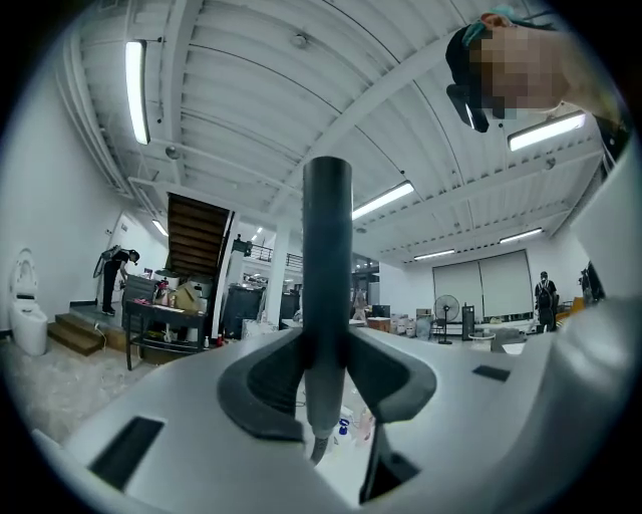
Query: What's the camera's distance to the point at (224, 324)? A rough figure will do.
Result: Roughly 86 inches.
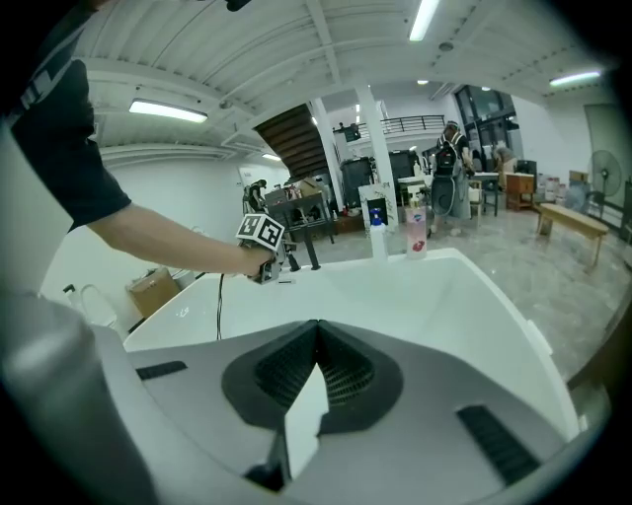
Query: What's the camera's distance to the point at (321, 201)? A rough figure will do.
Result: Roughly 88 inches.
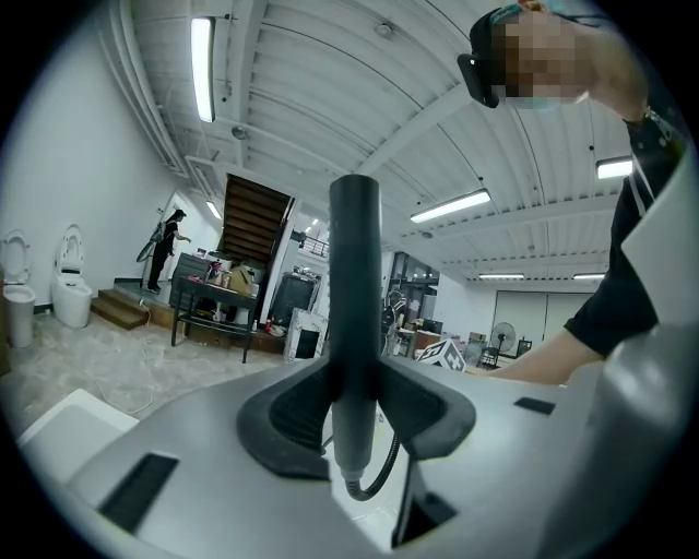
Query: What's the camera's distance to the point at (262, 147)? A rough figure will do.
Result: Roughly 72 inches.
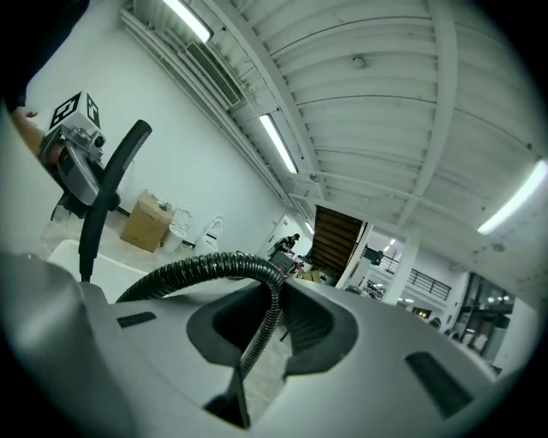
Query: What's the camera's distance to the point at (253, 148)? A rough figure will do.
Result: Roughly 102 inches.
